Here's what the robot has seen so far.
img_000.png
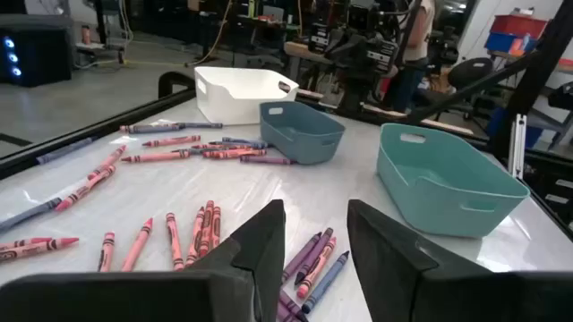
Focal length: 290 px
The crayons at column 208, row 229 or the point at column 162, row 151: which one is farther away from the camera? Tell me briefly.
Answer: The point at column 162, row 151 is the farther one.
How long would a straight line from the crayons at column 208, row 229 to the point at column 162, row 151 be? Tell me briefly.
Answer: Looks like 0.198 m.
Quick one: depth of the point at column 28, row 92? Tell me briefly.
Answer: Maybe 2.504 m.
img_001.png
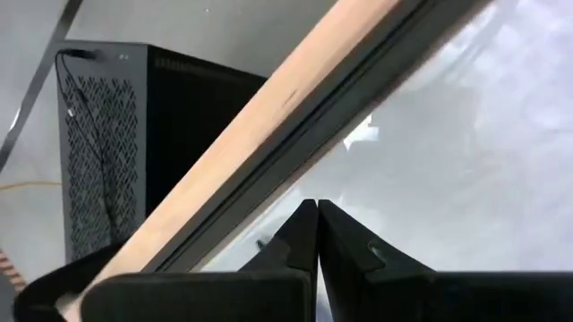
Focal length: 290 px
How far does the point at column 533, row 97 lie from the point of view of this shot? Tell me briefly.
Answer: Approximately 0.125 m.
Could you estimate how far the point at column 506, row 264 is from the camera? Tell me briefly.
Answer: Maybe 0.136 m.
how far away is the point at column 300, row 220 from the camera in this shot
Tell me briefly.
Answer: Around 0.087 m.
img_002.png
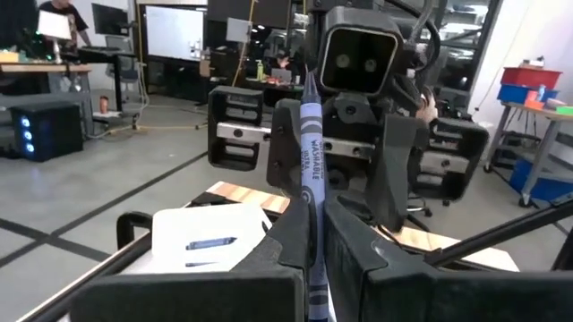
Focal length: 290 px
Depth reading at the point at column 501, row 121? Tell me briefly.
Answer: It's roughly 3.684 m from the lens.
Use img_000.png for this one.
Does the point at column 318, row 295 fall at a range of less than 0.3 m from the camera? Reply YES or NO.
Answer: YES
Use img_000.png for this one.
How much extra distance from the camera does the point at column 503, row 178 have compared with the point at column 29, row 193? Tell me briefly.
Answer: Looks like 0.081 m.
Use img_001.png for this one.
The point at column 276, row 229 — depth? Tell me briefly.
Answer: 0.179 m or so.
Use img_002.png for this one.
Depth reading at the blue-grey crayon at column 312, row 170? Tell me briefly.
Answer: About 0.106 m.
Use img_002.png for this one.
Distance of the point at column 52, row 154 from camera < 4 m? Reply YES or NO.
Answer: YES
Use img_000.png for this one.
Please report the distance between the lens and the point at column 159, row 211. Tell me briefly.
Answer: It's about 0.326 m away.
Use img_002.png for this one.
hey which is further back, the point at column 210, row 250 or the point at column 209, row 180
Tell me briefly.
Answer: The point at column 209, row 180 sits farther back.
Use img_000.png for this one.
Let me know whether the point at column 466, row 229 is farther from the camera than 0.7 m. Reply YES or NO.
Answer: NO
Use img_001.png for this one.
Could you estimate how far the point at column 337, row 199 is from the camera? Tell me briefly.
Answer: That's 0.162 m.
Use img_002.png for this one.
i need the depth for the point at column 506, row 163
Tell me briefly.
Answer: Roughly 3.765 m from the viewpoint.
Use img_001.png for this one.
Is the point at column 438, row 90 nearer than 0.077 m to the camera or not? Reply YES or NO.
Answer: NO
